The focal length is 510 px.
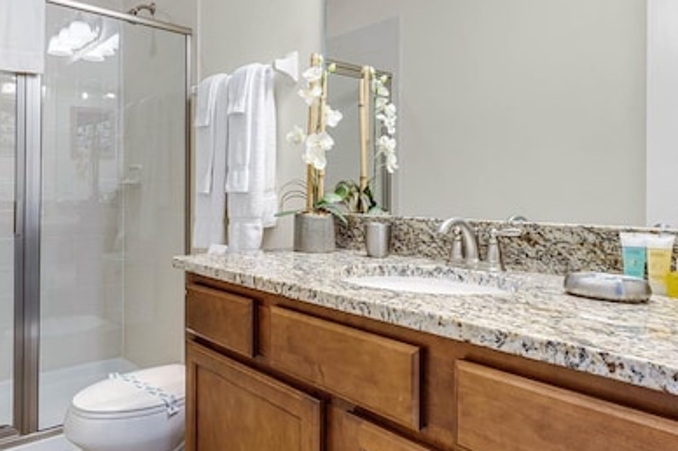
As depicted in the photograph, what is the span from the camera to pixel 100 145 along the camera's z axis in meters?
2.69

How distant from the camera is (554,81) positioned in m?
1.25

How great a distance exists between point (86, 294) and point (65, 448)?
0.86 meters

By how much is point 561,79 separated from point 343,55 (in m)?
0.72

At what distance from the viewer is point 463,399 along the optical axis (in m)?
0.76

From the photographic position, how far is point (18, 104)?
2059 millimetres

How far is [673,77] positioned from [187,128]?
79.1 inches

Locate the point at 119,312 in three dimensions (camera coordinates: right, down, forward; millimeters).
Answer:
(-1262, 492, 2864)

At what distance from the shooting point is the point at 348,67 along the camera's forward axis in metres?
1.69

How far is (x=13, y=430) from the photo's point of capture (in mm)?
2042

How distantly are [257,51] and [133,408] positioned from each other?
1.37m

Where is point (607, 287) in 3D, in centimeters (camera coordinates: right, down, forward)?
(47, 11, 95)

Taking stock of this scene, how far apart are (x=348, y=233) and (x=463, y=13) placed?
754 mm

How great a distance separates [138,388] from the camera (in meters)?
1.73

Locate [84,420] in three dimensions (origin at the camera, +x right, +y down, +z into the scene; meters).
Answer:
(-0.79, 0.60, 1.55)

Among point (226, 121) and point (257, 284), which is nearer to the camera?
point (257, 284)

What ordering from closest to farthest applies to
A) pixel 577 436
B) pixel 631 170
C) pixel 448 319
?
pixel 577 436 < pixel 448 319 < pixel 631 170

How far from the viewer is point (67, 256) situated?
263cm

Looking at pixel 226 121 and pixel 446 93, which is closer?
pixel 446 93

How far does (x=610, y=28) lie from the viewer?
45.5 inches

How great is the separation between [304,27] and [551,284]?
123cm

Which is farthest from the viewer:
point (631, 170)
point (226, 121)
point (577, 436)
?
point (226, 121)

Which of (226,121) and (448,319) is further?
(226,121)
